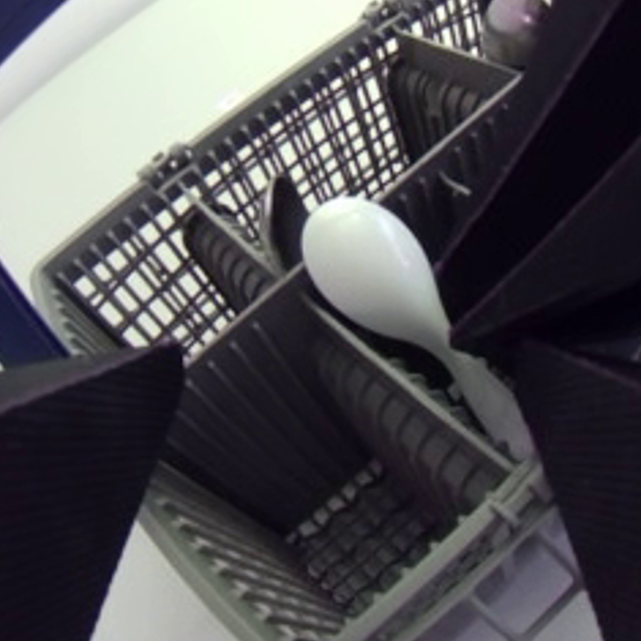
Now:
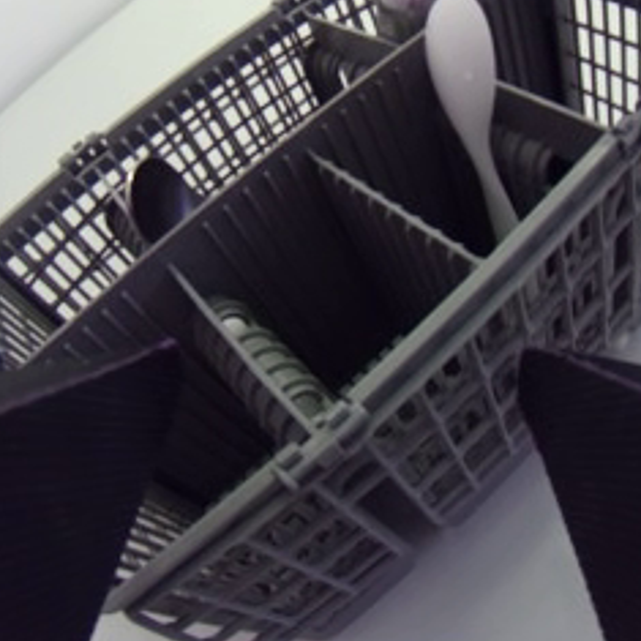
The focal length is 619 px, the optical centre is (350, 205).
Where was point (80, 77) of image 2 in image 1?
[99, 77]
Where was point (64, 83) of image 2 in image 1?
[81, 82]
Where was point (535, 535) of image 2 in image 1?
hidden
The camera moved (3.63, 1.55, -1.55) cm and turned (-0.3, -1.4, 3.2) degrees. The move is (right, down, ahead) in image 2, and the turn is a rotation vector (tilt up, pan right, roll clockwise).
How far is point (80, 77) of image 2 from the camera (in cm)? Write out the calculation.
In image 1: (99, 77)
Lens distortion: too large to triangulate
Depth ≈ 54.9 cm
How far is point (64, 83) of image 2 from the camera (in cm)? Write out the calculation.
In image 1: (81, 82)
Lens distortion: too large to triangulate
Depth ≈ 55.6 cm
